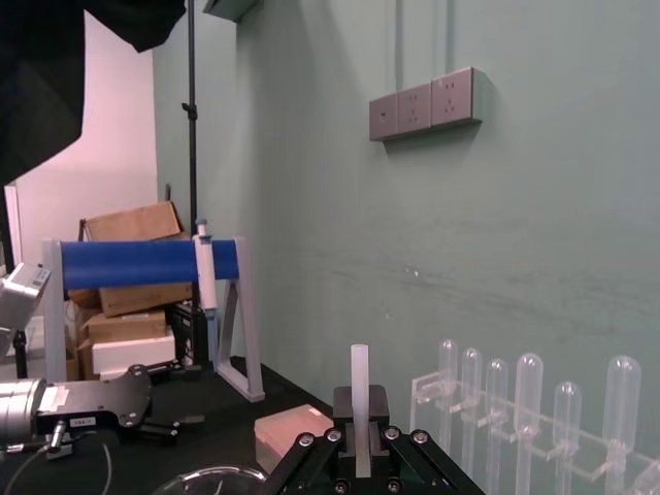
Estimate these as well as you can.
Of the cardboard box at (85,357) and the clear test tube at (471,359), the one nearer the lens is the clear test tube.
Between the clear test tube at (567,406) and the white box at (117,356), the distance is 1748 mm.
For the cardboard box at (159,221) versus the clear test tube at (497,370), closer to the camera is the clear test tube.
